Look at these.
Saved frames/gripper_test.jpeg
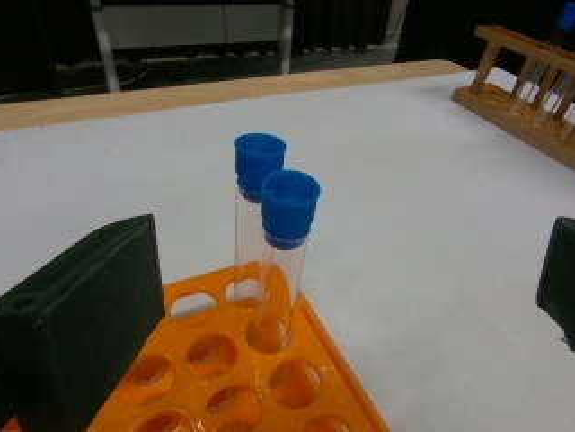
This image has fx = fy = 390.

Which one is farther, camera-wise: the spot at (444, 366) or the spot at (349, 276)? the spot at (349, 276)
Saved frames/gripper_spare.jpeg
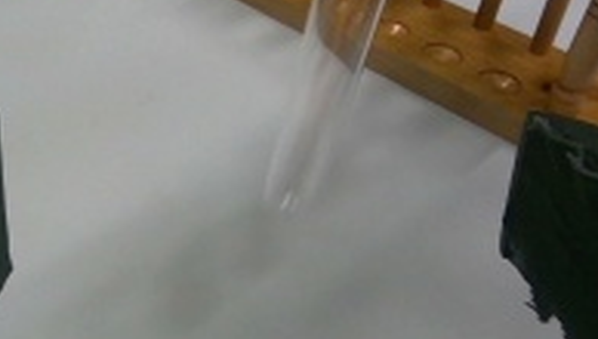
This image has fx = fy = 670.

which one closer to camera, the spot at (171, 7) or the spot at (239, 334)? the spot at (239, 334)
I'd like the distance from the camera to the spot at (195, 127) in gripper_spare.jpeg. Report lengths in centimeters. 29.8 centimetres
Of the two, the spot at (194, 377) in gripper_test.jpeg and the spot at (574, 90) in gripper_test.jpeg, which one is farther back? the spot at (574, 90) in gripper_test.jpeg
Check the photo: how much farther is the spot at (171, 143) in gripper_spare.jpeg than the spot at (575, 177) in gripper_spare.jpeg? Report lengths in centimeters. 19.9 centimetres
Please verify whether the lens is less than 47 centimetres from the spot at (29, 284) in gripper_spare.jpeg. yes
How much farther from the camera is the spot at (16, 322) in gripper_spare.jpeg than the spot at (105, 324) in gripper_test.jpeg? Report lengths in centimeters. 14.4 centimetres
